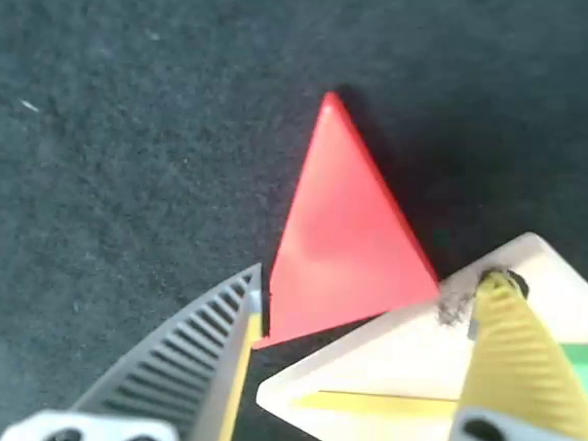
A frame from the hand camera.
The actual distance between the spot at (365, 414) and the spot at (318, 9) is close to 15 cm.
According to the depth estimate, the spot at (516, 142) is 11 cm from the camera.
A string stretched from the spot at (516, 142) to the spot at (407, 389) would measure 10 cm.
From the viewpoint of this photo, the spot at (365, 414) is 18 cm away.
